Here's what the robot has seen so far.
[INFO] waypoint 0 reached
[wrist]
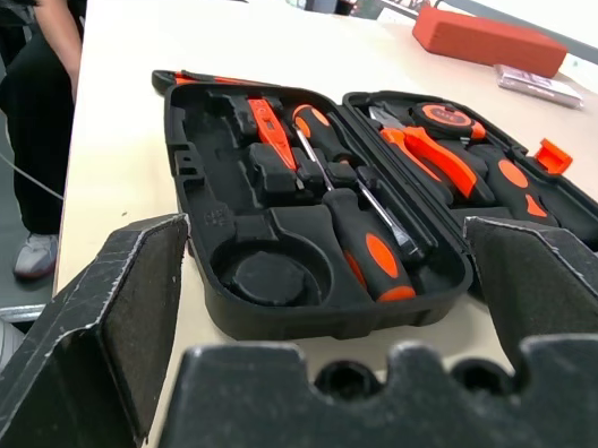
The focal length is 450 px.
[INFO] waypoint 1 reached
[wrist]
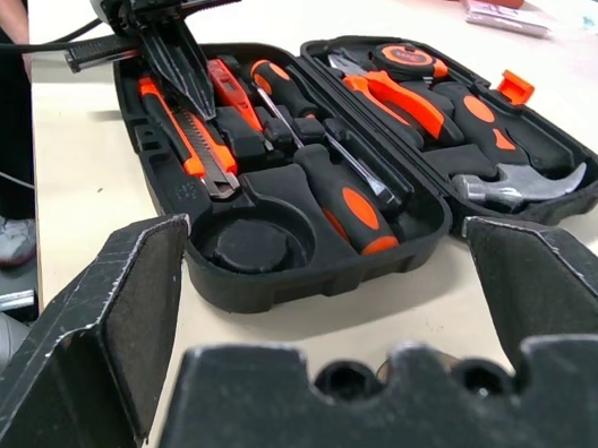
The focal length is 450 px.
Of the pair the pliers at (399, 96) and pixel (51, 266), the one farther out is the pliers at (399, 96).
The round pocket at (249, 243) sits 214 millimeters from the camera.
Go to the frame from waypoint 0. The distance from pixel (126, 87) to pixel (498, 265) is 379 millimeters.
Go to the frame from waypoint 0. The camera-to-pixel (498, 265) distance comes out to 87 millimeters.
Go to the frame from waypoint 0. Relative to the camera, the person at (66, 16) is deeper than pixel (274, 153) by 669 millimeters.
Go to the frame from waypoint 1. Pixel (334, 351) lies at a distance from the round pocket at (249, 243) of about 63 millimeters.
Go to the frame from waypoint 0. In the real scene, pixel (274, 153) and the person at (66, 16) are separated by 928 millimeters, point to point.
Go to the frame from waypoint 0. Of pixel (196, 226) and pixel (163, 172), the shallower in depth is pixel (196, 226).
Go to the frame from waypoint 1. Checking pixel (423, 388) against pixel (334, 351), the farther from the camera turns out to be pixel (334, 351).
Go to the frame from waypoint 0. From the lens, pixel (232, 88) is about 367 millimeters away.
